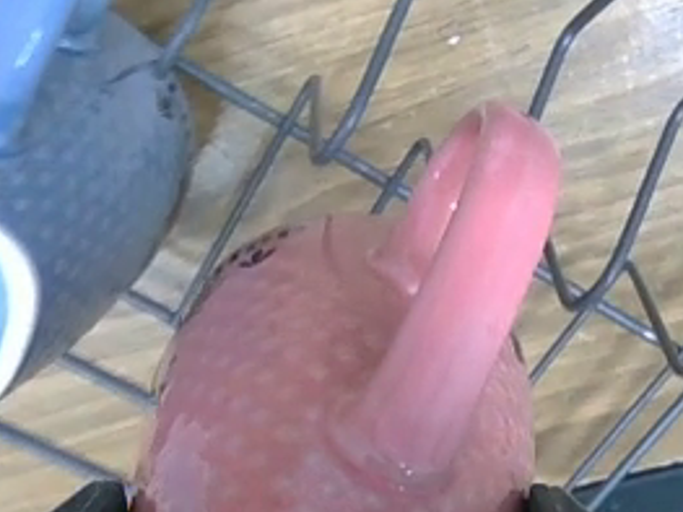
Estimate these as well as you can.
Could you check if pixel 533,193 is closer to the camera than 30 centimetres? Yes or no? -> yes
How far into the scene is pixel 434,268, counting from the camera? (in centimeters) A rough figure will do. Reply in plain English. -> In camera coordinates, pixel 434,268 has a depth of 13 centimetres.
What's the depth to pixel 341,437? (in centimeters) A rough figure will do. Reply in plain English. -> Measured from the camera, pixel 341,437 is 12 centimetres away.
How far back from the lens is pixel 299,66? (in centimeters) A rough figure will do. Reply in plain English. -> Pixel 299,66 is at a depth of 26 centimetres.
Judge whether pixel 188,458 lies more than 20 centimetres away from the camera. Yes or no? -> no
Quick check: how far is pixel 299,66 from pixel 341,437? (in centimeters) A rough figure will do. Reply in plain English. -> From pixel 299,66 to pixel 341,437 it is 16 centimetres.
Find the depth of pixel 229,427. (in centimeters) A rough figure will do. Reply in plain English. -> The camera is separated from pixel 229,427 by 13 centimetres.
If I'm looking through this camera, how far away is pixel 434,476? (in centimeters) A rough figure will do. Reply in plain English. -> Pixel 434,476 appears at a camera distance of 12 centimetres.
